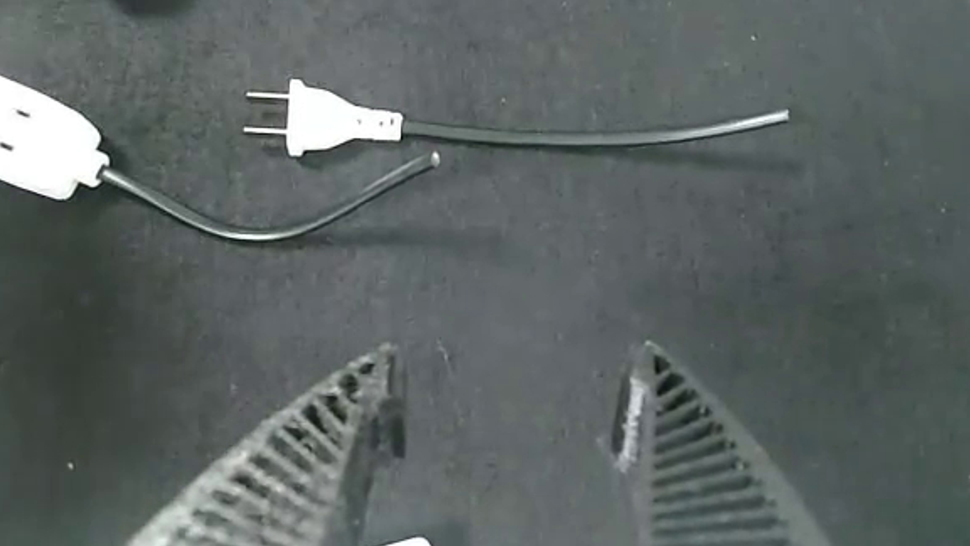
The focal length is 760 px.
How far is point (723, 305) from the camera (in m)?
0.256
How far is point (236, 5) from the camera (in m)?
0.270
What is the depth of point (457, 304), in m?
0.253
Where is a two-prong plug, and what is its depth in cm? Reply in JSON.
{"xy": [324, 123], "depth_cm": 25.7}
